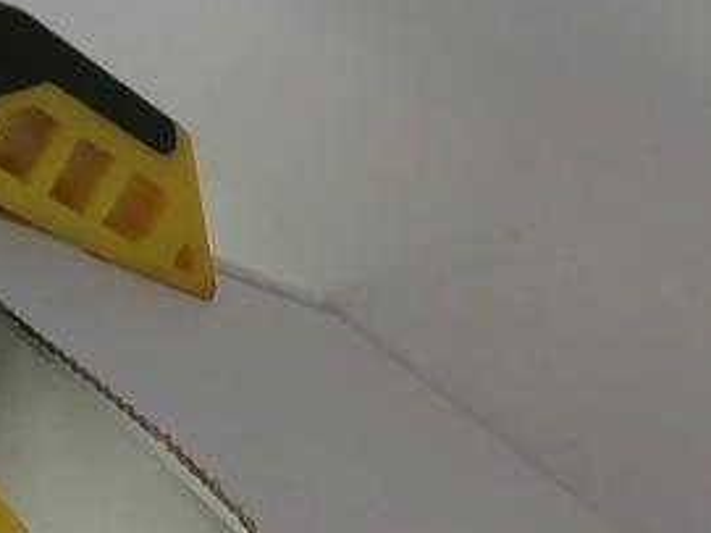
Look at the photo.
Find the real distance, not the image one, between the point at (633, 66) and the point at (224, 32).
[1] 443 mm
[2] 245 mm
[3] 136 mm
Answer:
3
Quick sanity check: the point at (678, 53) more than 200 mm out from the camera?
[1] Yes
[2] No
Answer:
1
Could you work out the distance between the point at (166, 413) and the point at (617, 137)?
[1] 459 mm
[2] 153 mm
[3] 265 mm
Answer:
2
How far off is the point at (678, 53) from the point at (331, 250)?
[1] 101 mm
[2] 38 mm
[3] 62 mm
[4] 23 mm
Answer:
1
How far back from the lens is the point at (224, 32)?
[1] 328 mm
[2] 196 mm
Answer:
1
